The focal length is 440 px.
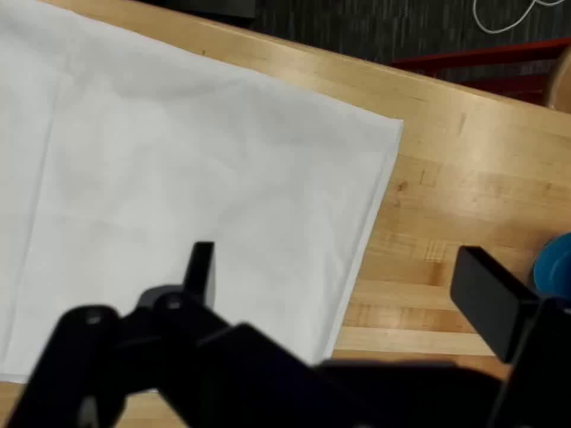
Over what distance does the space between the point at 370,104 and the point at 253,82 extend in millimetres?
119

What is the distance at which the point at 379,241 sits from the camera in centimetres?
45.8

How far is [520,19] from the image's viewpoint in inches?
66.04

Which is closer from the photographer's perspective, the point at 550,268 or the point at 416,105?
the point at 416,105

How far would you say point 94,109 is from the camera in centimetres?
34.0

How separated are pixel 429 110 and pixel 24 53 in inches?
14.33

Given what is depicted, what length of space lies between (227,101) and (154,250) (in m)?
0.145

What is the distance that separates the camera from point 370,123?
41.0 centimetres

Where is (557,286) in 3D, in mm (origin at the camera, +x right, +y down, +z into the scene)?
(322, 87, 542)

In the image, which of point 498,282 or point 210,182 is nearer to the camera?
point 498,282

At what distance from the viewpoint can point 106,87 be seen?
34.0 centimetres

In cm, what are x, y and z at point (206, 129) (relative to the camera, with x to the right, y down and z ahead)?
(-6.9, -7.3, 37.2)

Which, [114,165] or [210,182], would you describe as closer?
[114,165]

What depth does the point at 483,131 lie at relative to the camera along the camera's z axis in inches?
18.77

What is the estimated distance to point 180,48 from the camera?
0.360 m

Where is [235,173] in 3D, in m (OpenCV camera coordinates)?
(-0.045, -0.036, 0.387)

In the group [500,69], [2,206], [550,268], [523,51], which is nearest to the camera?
[2,206]

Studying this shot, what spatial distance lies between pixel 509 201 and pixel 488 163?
0.056 meters

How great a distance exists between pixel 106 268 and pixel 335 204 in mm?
214

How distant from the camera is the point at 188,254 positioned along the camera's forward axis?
1.269 feet

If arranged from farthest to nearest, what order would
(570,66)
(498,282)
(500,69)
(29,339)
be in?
1. (500,69)
2. (570,66)
3. (29,339)
4. (498,282)

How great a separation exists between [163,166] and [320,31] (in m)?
1.200

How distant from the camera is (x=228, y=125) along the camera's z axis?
37.7 centimetres
